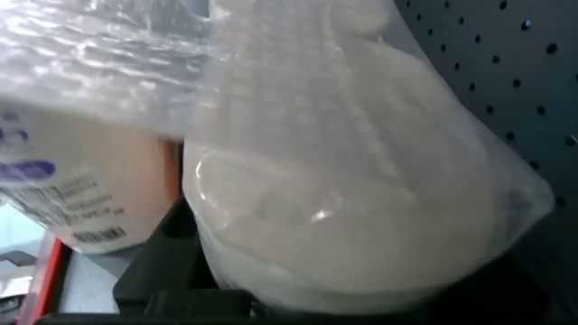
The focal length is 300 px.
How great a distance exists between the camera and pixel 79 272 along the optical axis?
0.182 meters

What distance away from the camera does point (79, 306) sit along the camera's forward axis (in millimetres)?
172
